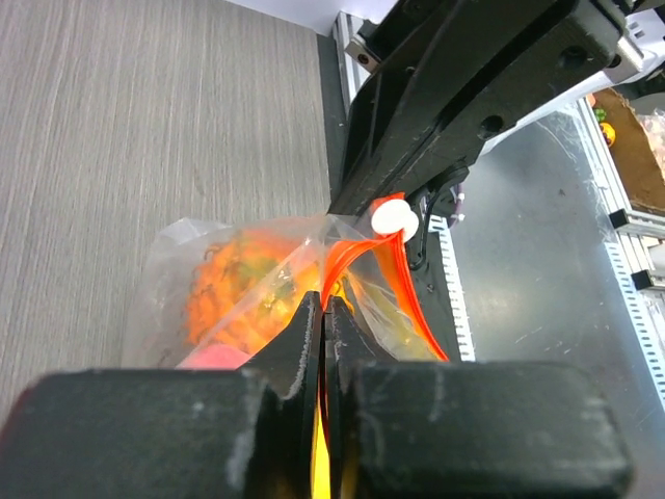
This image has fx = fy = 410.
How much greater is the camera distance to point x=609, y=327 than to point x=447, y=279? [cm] around 10.2 centimeters
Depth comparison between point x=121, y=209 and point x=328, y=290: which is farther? point x=121, y=209
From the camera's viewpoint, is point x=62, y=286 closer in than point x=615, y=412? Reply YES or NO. YES
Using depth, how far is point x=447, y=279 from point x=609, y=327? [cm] around 30.3 centimeters
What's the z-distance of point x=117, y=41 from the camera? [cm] around 44.0 centimeters
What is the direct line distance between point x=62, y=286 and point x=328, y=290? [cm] around 28.7 centimeters
